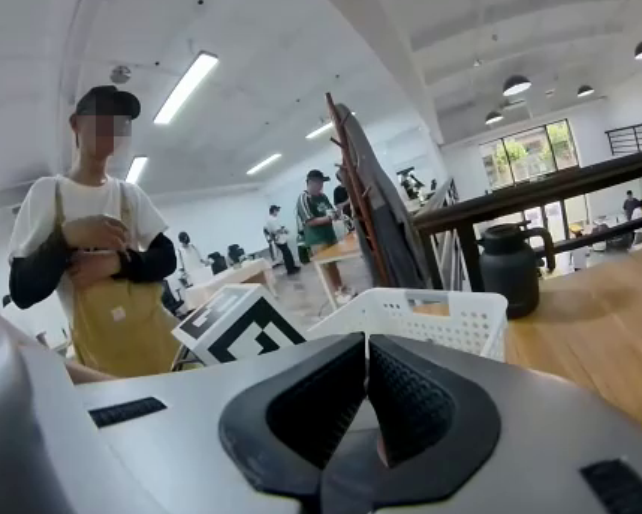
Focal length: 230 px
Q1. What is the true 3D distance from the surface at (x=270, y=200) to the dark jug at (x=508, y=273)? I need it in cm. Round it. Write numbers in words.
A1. Five hundred ninety-seven centimetres.

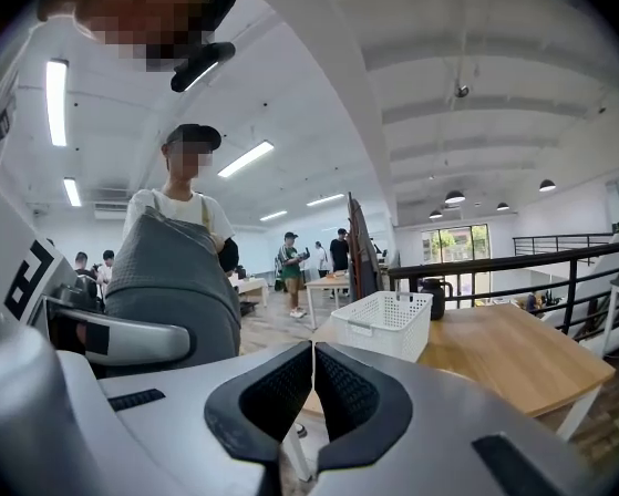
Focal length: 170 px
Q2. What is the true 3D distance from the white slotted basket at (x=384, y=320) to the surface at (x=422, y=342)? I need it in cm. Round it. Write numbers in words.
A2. Twenty-two centimetres.

